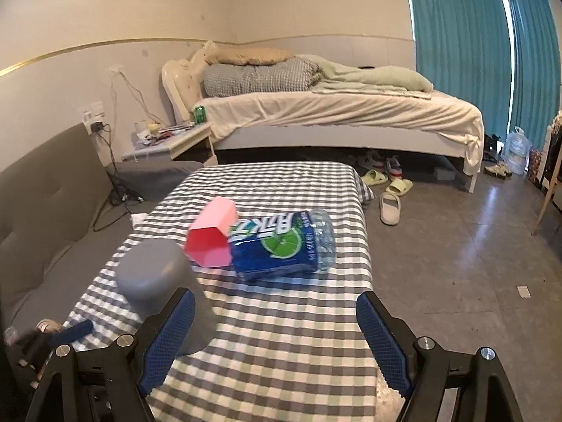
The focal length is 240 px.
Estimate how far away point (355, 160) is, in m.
1.720
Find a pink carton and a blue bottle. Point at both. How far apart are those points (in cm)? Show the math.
Pink carton: at (205, 245), depth ≈ 28.9 cm
Blue bottle: at (284, 243), depth ≈ 24.5 cm
Gap across the image ≈ 9.5 cm
Depth gap = 28.9 - 24.5 = 4.4 cm
Total distance = √(gap across the image² + depth gap²) = √(9.5² + 4.4²) = 10.5 cm
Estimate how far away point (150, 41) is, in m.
1.146
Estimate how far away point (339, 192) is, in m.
0.433
